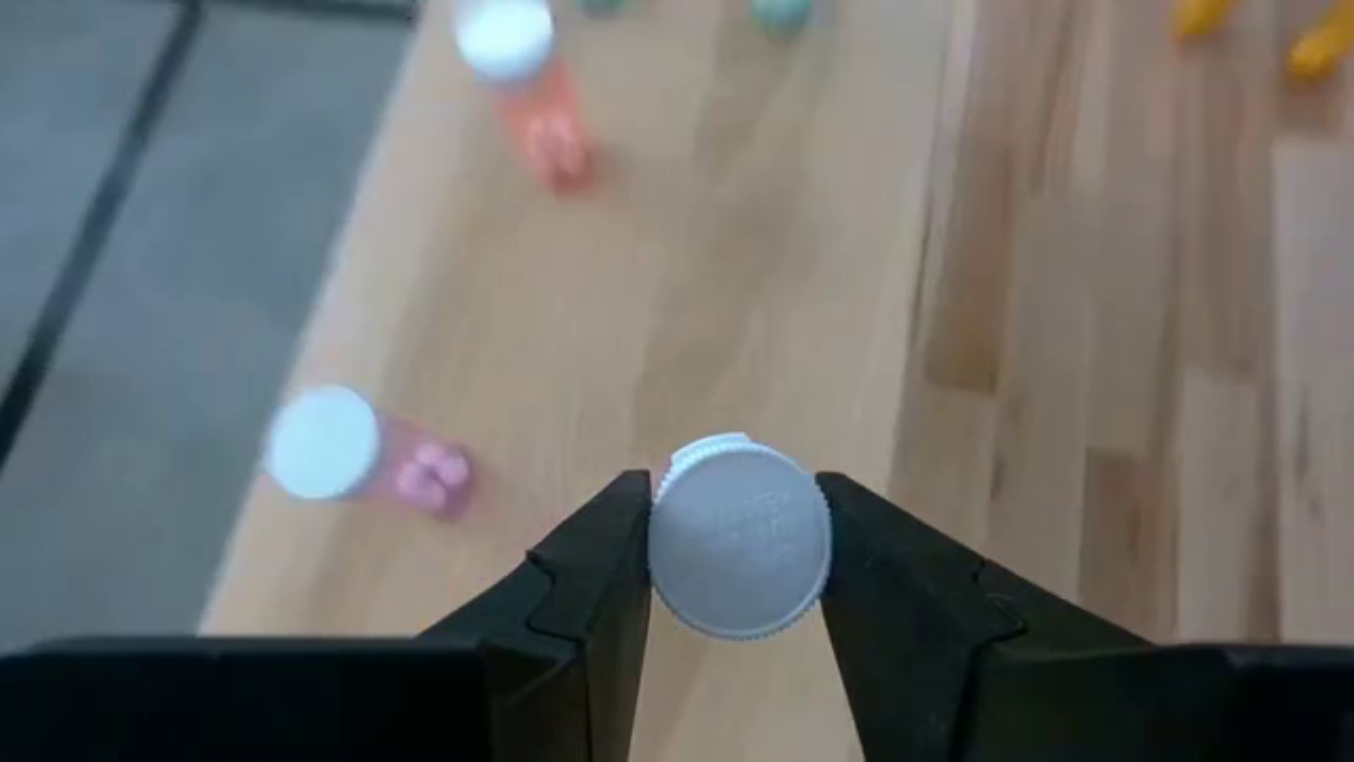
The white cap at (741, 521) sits 3.4 inches from the camera.
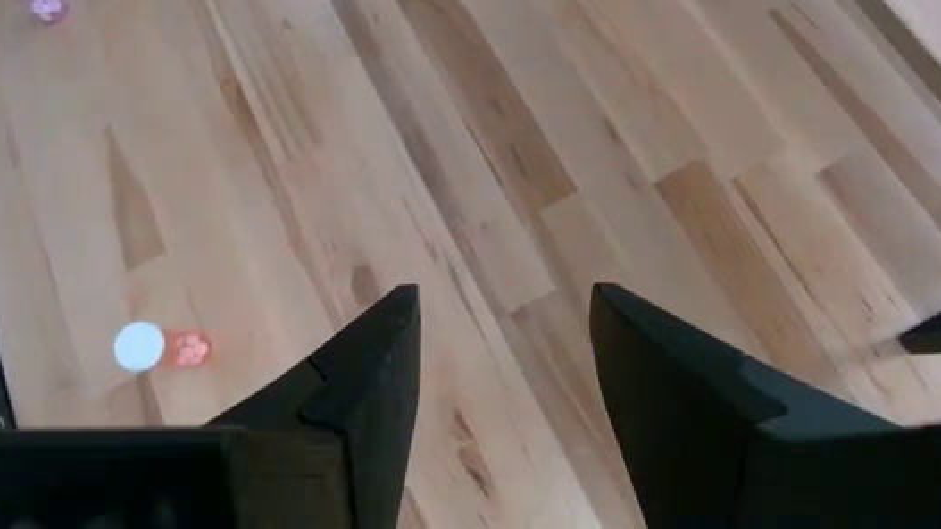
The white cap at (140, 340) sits 12.6 inches from the camera.
